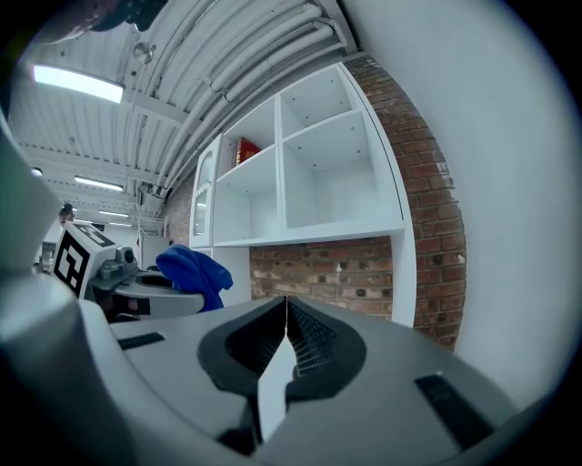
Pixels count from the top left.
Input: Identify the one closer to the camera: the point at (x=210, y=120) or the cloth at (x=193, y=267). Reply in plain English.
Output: The cloth at (x=193, y=267), by the look of it.
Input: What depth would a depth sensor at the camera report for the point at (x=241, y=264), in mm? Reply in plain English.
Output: 720 mm.
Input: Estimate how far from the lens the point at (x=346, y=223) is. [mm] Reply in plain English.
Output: About 286 mm from the camera.
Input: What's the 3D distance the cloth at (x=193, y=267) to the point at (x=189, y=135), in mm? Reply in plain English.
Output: The distance is about 2403 mm.
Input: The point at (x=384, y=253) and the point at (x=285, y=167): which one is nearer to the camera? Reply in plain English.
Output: The point at (x=285, y=167) is nearer the lens.
